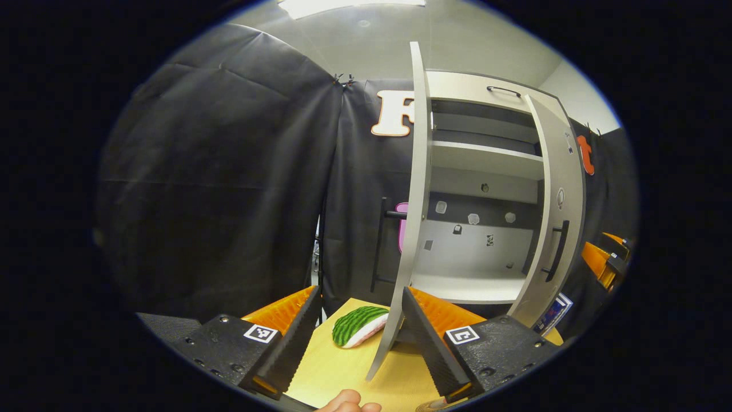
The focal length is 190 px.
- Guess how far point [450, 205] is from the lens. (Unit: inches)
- approx. 25.5 in
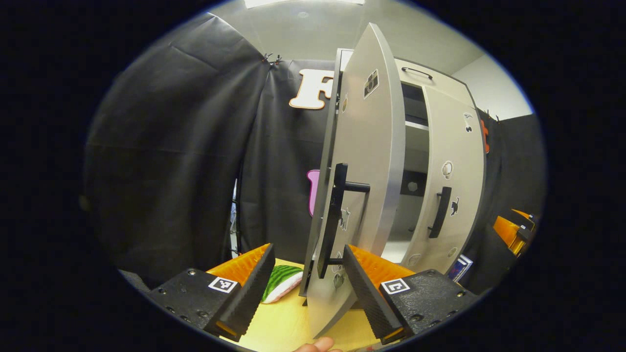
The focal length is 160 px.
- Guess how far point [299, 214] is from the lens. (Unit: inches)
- approx. 27.3 in
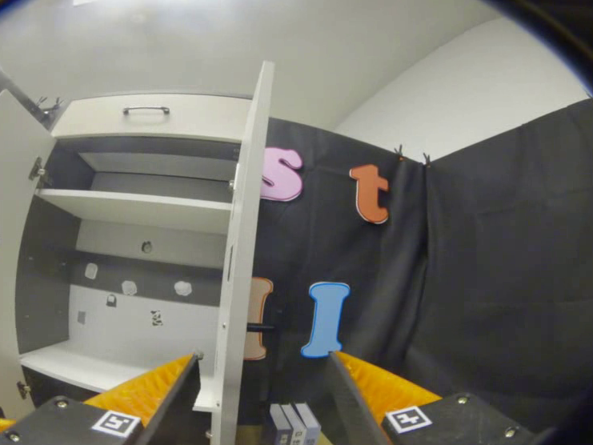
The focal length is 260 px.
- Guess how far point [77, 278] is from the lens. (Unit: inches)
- approx. 20.9 in
